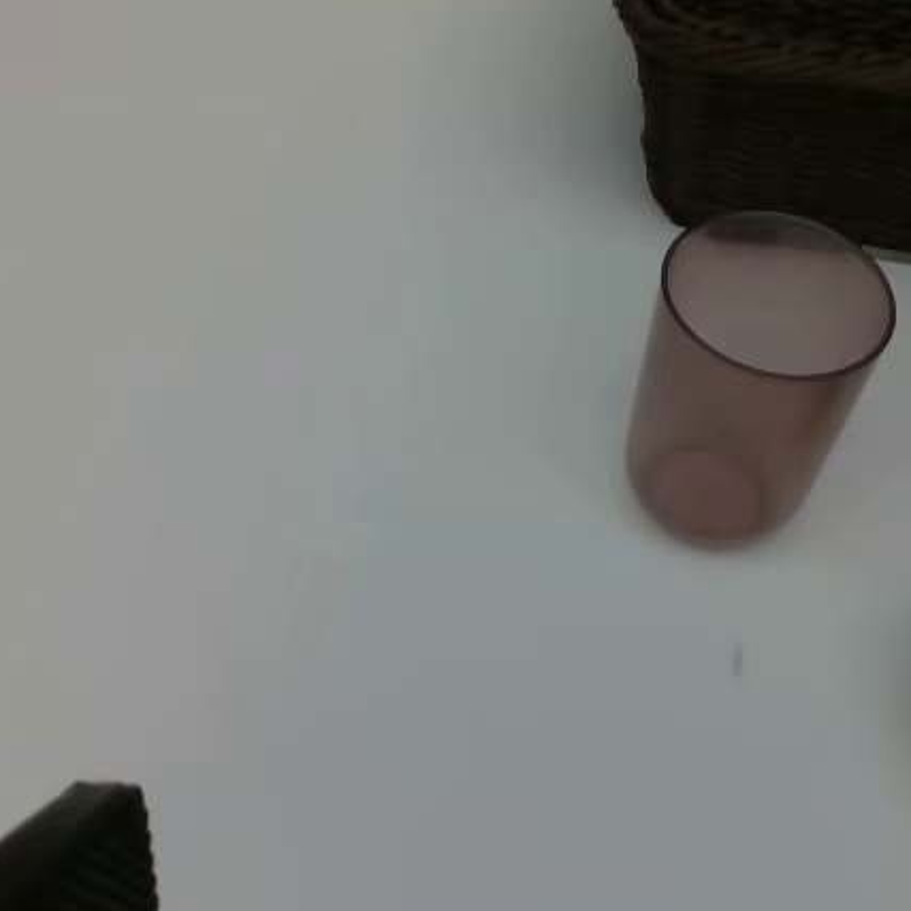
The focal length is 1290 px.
Question: the dark brown basket at (894, 109) or the mauve cup at (773, 323) closer to fingers
Answer: The mauve cup

